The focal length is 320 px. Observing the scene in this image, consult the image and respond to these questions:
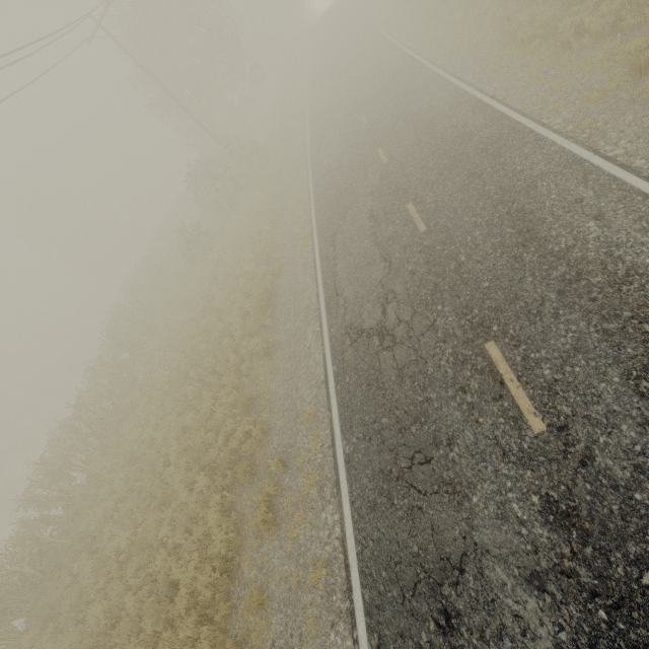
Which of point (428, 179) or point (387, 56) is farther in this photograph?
point (387, 56)

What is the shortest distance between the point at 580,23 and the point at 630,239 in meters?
9.20

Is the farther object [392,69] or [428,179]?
[392,69]

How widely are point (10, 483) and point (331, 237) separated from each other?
28717 millimetres

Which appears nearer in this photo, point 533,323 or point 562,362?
point 562,362

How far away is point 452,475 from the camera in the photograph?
5250mm

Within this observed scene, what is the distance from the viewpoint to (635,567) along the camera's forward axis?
11.8 feet

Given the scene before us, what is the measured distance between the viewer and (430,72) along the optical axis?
48.3ft

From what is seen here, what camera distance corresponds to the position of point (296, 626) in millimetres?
5742

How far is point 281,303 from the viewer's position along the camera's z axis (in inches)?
479

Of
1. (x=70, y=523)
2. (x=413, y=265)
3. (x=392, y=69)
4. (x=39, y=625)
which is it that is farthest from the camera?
(x=392, y=69)

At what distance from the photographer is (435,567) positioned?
15.6 ft

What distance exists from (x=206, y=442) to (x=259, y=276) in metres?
6.83

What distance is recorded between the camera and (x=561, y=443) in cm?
459

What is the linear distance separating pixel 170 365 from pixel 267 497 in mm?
10002

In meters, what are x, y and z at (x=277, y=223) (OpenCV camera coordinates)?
(-2.45, -5.24, 16.86)

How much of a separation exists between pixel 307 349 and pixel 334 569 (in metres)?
5.38

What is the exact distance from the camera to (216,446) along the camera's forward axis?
9680 mm

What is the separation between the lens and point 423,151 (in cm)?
1120

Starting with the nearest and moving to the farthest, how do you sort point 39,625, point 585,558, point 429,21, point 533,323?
point 585,558
point 533,323
point 39,625
point 429,21
